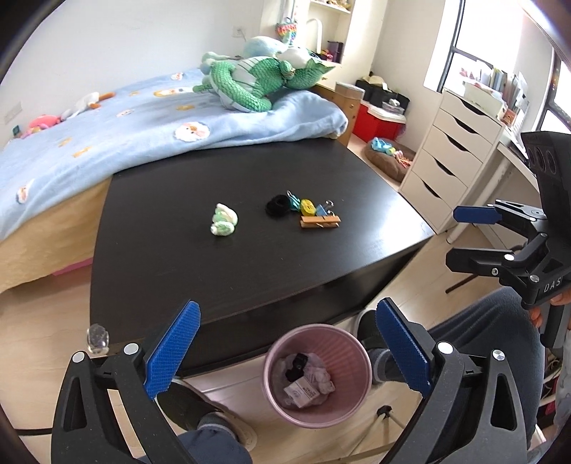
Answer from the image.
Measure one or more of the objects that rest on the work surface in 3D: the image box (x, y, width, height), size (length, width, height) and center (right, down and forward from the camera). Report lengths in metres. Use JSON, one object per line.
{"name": "black hair tie", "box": [265, 195, 26, 22], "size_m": [0.034, 0.030, 0.018], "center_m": [-0.009, -0.038, 0.340]}

